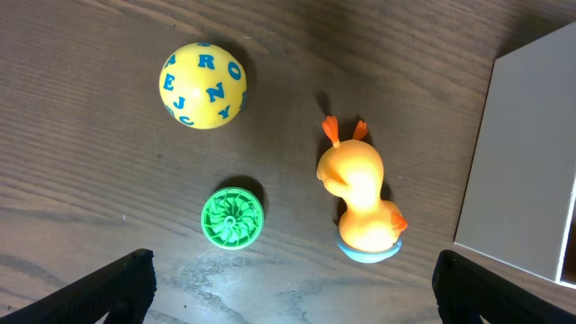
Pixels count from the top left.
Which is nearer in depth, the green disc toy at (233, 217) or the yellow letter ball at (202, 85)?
the yellow letter ball
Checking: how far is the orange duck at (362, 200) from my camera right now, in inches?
9.0 in
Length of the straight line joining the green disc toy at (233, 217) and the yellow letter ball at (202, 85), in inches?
4.2 in
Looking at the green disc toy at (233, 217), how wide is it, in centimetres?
5.1 cm
